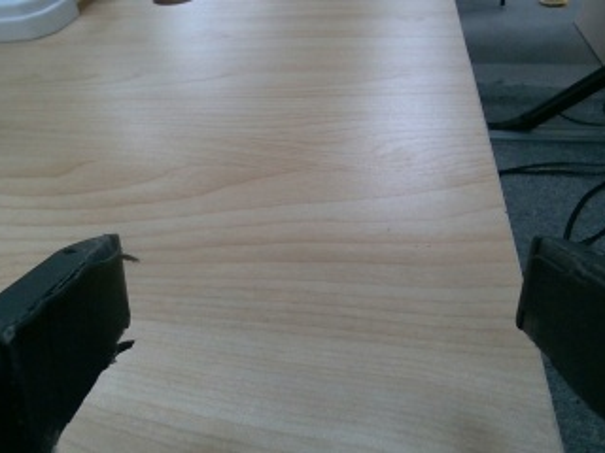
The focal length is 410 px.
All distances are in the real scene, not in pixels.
distance point column 496, row 104 to point column 350, row 57 ... 125 cm.
distance to point column 496, row 104 minus distance to point column 424, row 280 ... 119 cm.
more distant: point column 350, row 57 or point column 269, row 176 ... Point column 350, row 57.
distance camera to point column 600, row 117 ... 124 cm.
point column 424, row 280–point column 104, row 419 distance ... 11 cm.
